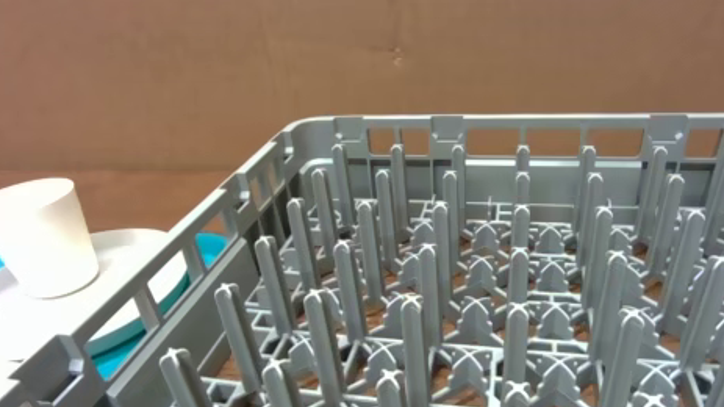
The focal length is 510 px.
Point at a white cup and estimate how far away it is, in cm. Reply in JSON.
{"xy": [27, 219], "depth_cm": 38.9}
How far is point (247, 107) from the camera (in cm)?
63.0
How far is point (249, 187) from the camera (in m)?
0.396
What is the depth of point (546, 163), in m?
0.464
